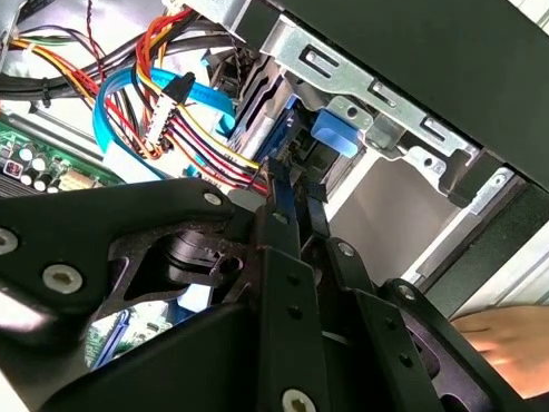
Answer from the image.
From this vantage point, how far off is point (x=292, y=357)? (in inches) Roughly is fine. 3
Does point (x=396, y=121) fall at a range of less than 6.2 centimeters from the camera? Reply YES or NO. NO
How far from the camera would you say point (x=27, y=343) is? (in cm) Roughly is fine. 7
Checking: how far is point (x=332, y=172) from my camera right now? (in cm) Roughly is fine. 17
